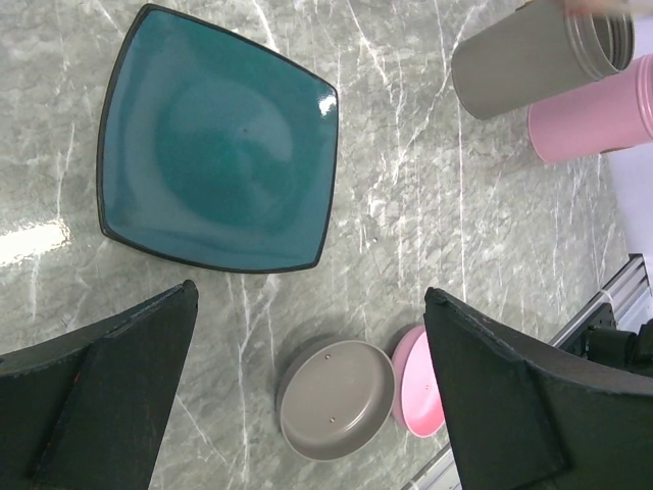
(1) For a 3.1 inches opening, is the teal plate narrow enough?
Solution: no
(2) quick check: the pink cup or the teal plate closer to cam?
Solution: the teal plate
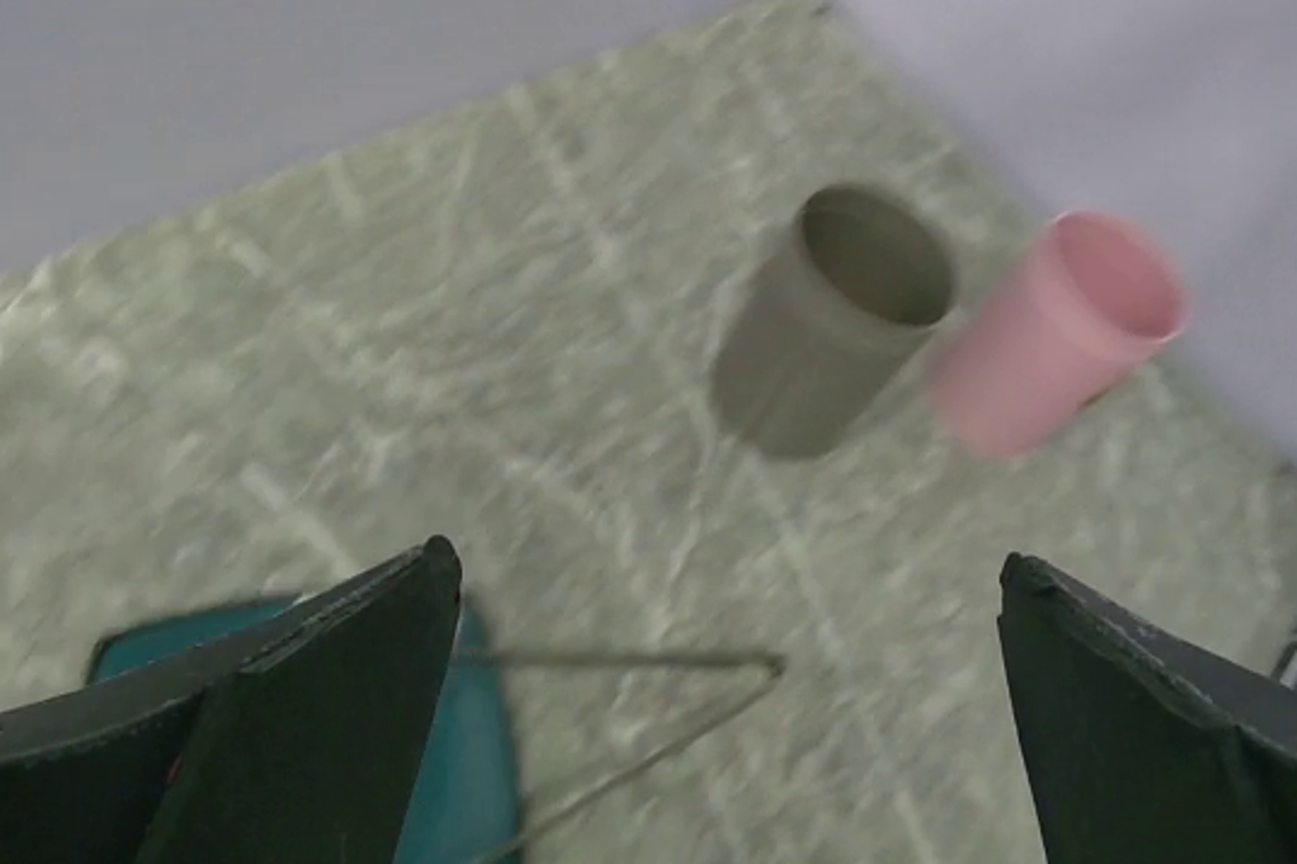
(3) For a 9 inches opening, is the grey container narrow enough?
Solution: yes
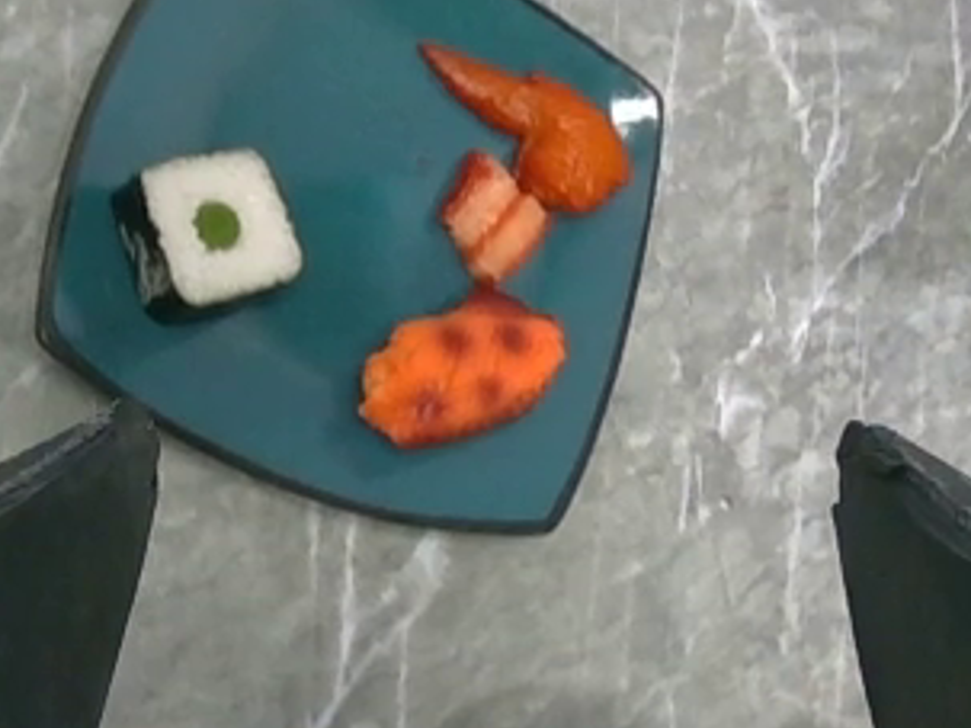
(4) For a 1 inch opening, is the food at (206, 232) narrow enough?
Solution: no
